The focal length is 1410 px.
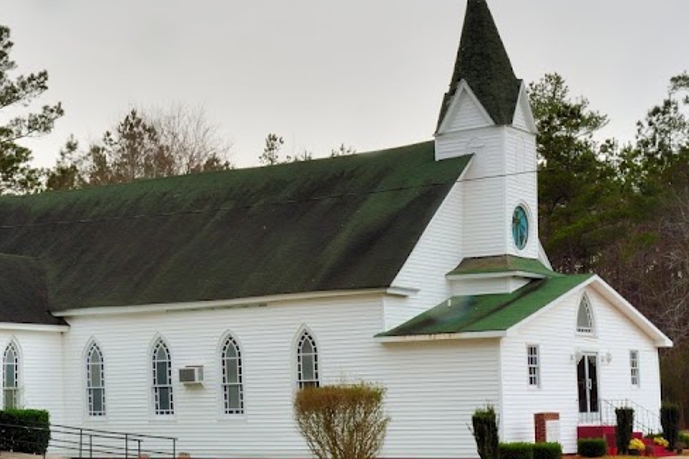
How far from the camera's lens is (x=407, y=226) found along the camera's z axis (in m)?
38.2

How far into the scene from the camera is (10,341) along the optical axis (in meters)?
40.0

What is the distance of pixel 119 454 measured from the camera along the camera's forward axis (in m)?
40.4

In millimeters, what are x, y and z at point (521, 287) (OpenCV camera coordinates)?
(4795, 1561, 39139)

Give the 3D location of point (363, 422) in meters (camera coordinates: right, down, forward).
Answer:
(0.37, 3.88, 28.74)

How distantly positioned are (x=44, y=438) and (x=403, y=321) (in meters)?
10.3

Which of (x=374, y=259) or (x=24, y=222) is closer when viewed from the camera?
(x=374, y=259)

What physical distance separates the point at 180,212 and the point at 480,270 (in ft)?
35.2

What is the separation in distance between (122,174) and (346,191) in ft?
128

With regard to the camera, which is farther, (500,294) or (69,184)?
(69,184)

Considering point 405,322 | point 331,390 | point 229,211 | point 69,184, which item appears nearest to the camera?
point 331,390

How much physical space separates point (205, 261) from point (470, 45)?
33.1 feet

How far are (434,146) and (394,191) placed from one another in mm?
2360

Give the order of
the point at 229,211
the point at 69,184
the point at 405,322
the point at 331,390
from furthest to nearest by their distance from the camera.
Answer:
1. the point at 69,184
2. the point at 229,211
3. the point at 405,322
4. the point at 331,390

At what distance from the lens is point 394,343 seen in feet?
118

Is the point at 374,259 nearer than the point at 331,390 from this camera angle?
No

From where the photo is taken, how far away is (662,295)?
74297 mm

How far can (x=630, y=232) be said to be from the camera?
7278 cm

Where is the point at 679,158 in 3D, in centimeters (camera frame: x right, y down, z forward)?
(1680, -359, 7269)

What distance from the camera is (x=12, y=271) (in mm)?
42784

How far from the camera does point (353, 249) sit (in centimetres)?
3812

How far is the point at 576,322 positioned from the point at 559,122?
27.5m

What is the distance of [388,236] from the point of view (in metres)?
38.0
